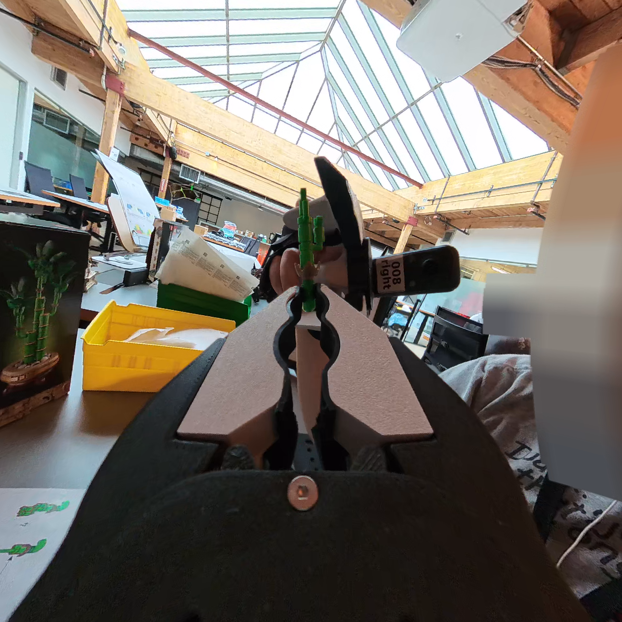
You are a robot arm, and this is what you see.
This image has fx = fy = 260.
How far from the camera would you say the point at [540, 517] is? ~0.256 m
The point at [481, 10] vs the point at [303, 288], which is nearer the lens? the point at [303, 288]
The point at [566, 90] — depth? ~2.290 m
Verify: the point at [95, 557] has smaller depth from the camera than the point at [12, 383]. Write 1 for yes and 0 for no. 1
How far does the camera sit from the point at [19, 474]? ~0.294 m
